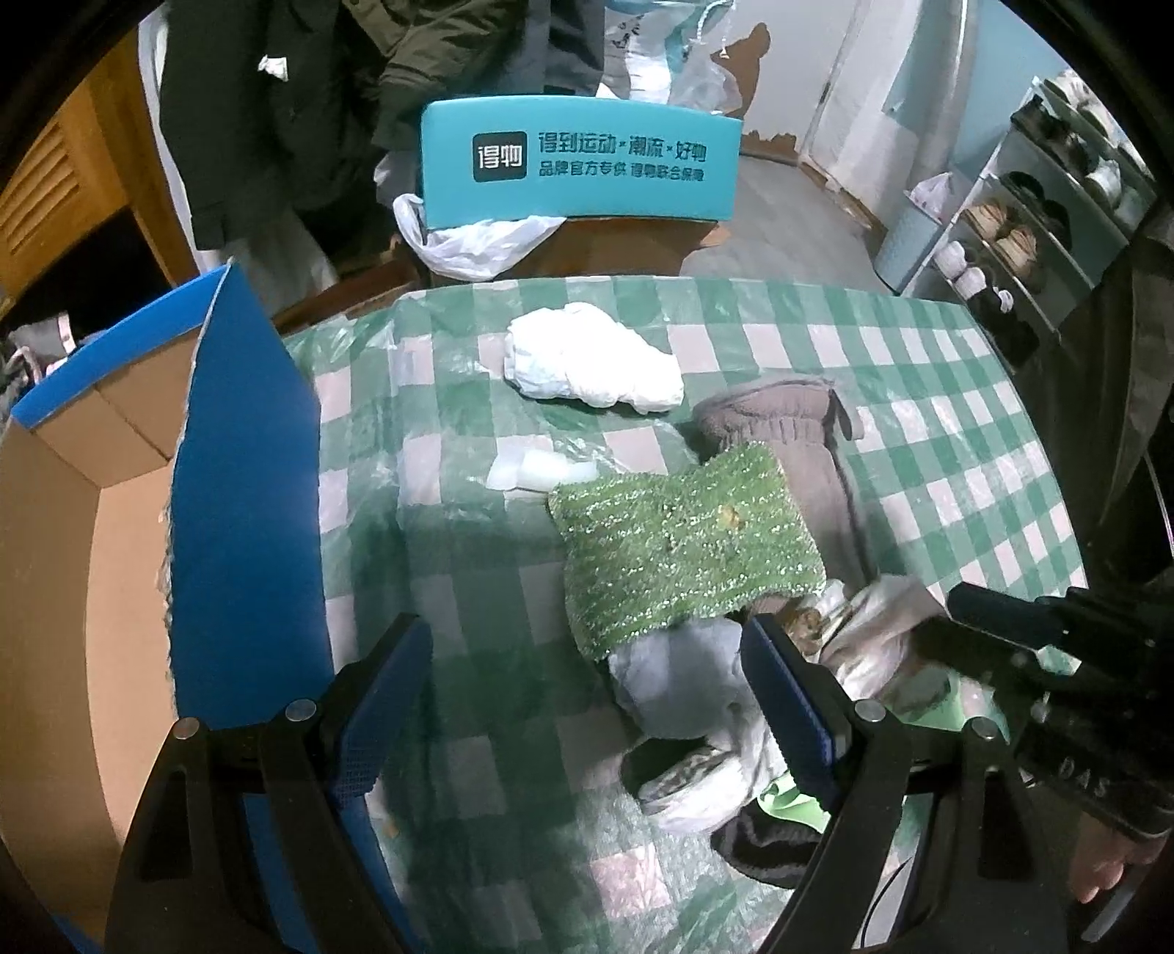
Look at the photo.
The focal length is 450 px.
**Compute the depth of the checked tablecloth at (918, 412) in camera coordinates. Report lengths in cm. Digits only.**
29.0

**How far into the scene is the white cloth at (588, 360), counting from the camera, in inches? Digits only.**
8.5

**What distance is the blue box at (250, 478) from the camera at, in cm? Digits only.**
13.1

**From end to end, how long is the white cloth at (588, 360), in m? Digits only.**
0.090

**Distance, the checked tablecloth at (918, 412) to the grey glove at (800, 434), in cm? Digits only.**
19.3

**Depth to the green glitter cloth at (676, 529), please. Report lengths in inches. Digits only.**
7.2

